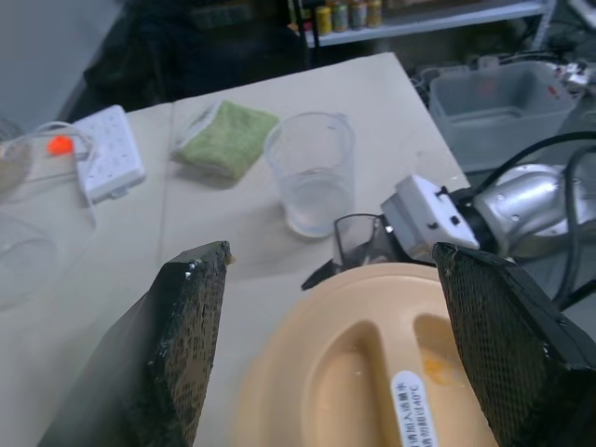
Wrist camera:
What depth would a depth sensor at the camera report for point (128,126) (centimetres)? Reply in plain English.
The depth is 59.8 centimeters.

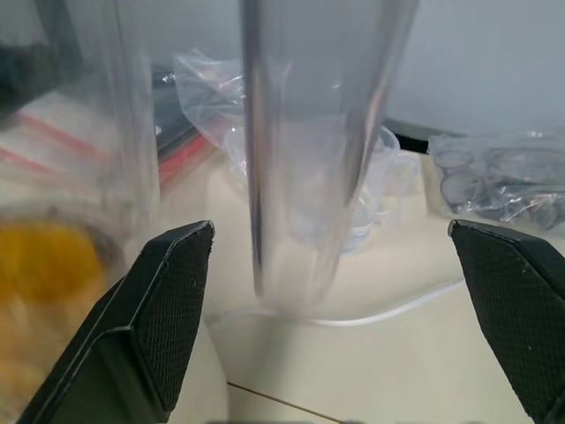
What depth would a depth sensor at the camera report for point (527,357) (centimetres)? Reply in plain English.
The depth is 7.0 centimeters.

